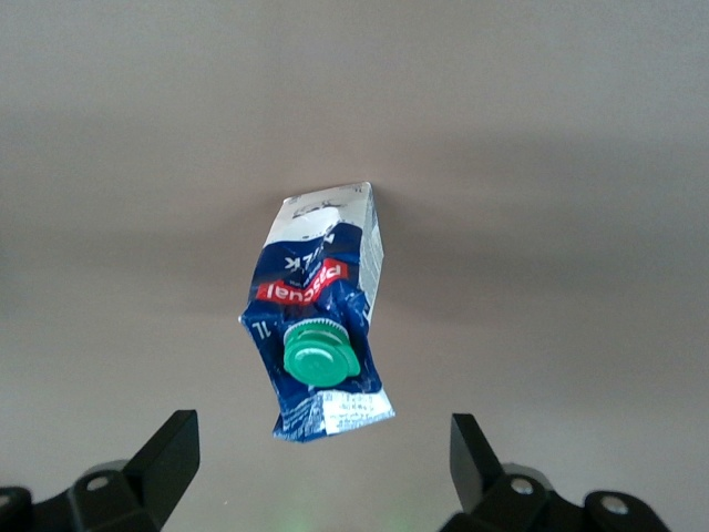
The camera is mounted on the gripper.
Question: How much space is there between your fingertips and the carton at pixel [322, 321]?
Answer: 4.7 cm.

